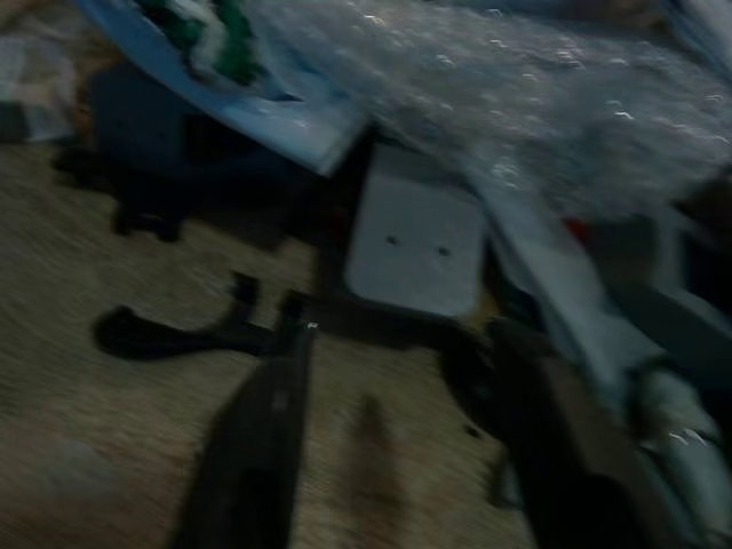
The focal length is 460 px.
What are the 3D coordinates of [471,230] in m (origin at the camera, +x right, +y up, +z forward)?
(0.042, 0.016, 0.181)

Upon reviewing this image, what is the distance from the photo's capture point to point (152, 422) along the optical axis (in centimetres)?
16.1

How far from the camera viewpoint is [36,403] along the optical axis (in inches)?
6.19

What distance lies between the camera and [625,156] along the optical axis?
0.17 meters

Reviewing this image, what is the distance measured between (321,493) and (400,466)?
0.102ft

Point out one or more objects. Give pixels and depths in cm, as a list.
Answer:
- small grey plate (416, 246): 17.8 cm

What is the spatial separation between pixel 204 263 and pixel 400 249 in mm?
92

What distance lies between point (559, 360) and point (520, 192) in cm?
11.6

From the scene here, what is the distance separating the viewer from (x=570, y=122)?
16.9 cm

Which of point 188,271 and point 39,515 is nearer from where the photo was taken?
point 39,515

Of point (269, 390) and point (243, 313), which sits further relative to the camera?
point (243, 313)

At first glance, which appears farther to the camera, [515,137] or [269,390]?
[515,137]

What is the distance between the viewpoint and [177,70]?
16.9 centimetres

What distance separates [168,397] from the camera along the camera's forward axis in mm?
168

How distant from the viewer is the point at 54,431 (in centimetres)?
15.4

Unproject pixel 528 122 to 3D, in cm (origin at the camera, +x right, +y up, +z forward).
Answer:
(6.0, 5.4, 17.0)

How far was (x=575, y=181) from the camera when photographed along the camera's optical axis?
0.18m

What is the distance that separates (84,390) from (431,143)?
6.03 inches
